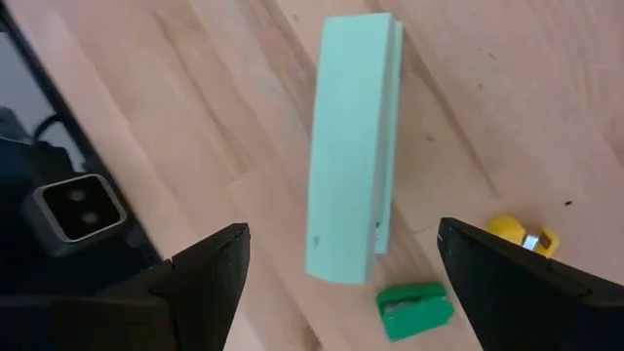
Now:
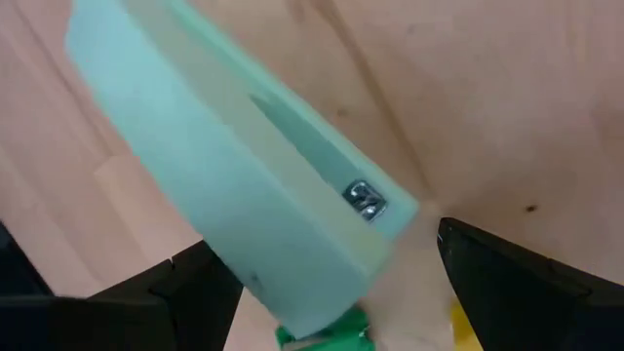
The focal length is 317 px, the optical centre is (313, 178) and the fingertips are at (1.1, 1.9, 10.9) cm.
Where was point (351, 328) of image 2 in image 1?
[434, 294]
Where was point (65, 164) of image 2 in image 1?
[204, 178]
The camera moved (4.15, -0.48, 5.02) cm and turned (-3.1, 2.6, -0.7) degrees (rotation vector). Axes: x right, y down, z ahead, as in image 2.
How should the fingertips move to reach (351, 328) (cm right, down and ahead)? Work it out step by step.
Match in image 1: (434, 294)
Lens distortion: small
Corrected for the turn = (434, 294) rotated by (3.1, -2.6, 0.7) degrees = (415, 275)
Parallax in x = 415 − 351 = 64 px
Pixels from centre = 415 − 313 = 102 px
Depth = (focal length × move right − pixels from centre × move ahead) / parallax = (317 × 4.15 − 102 × 5.02) / 64 = (1315.55 − 512.04) / 64 = 803.51 / 64 = 12.6 cm
Right of the camera = (x − centre x) × depth / focal length = (351 − 313) × 12.6 / 317 = 1.5 cm
Down from the camera = (y − centre y) × depth / focal length = (328 − 178) × 12.6 / 317 = 6.0 cm
From the fingertips = (right, down, depth) − fingertips = (1.5, 6.0, 12.6) − (1.1, 1.9, 10.9) = (0.4, 4.1, 1.7) cm
Between the fingers? no
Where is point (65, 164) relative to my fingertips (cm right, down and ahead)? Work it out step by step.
Match in image 1: (204, 178)
Lens distortion: small
Corrected for the turn = (204, 178) rotated by (3.1, -2.6, 0.7) degrees = (188, 159)
Parallax in x = 188 − 65 = 123 px
Pixels from centre = 188 − 313 = -125 px
Depth = (focal length × move right − pixels from centre × move ahead) / parallax = (317 × 4.15 − (-125) × 5.02) / 123 = (1315.55 − (-627.5)) / 123 = 1943.05 / 123 = 15.8 cm
Right of the camera ≈ -12.5 cm
Down from the camera ≈ -0.7 cm
From the fingertips = (right, down, depth) − fingertips = (-12.5, -0.7, 15.8) − (1.1, 1.9, 10.9) = (-13.6, -2.6, 4.9) cm
Between the fingers? no
